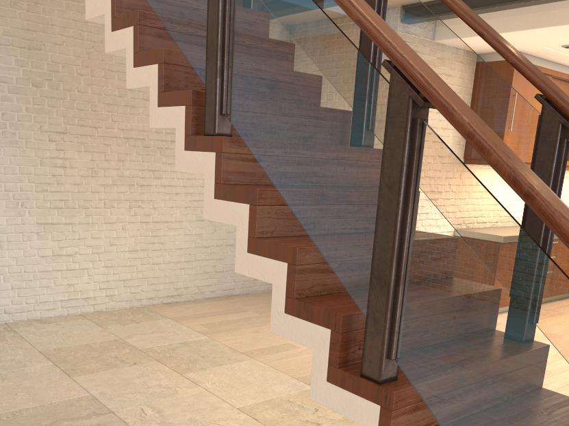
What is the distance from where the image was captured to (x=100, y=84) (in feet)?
18.9

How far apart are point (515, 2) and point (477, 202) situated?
4037mm

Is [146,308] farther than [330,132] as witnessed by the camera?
Yes

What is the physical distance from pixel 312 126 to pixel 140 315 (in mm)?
4217

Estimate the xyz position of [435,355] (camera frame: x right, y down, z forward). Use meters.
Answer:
(0.45, 0.42, 1.75)

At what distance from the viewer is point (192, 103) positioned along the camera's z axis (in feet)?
8.79

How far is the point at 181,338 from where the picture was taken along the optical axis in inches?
205

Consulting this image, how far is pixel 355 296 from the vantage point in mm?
1997

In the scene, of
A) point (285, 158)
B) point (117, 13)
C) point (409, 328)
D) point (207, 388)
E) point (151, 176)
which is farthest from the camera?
point (151, 176)

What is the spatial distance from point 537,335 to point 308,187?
37.8 inches

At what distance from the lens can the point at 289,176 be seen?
2.26 metres

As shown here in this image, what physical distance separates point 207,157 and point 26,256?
354cm

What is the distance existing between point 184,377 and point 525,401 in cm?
314

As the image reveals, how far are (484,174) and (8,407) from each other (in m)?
3.05

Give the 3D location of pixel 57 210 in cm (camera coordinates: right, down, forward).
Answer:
(-210, -1, 558)

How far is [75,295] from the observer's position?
5.74m

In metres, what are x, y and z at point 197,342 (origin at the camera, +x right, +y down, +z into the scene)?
(-0.76, 1.13, 5.09)

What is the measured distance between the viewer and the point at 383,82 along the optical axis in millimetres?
1917

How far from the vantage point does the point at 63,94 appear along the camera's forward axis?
5.54 meters

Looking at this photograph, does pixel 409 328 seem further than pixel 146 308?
No

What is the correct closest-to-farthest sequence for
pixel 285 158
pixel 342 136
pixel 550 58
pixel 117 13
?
pixel 342 136 < pixel 285 158 < pixel 117 13 < pixel 550 58

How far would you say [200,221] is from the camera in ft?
21.6

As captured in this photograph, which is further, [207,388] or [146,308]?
[146,308]
